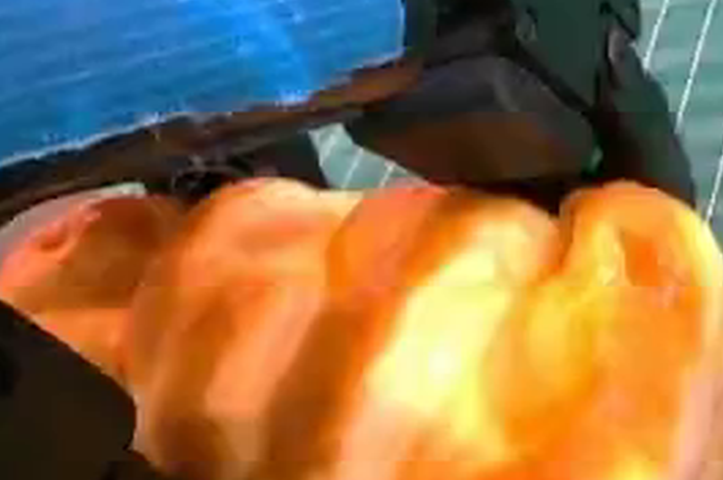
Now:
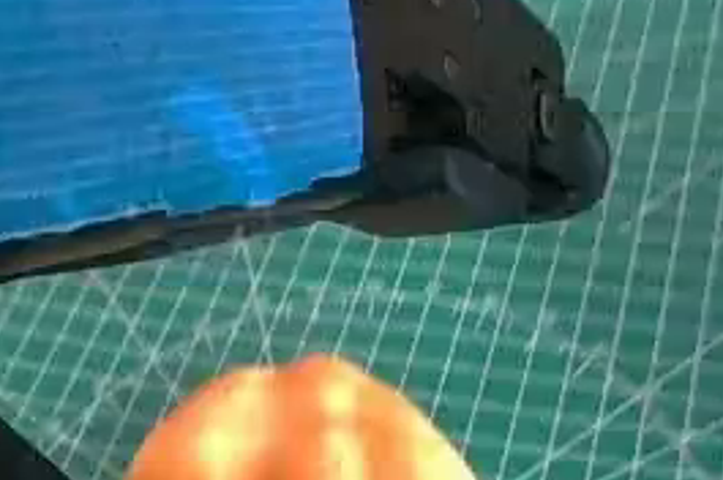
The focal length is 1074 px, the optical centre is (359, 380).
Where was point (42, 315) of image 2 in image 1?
out of view
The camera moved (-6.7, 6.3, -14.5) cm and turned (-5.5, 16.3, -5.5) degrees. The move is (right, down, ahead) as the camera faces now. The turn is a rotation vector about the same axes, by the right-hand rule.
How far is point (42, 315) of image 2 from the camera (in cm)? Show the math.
Same point in image 1: out of view, so can't triangulate
Estimated depth ≈ 29.8 cm
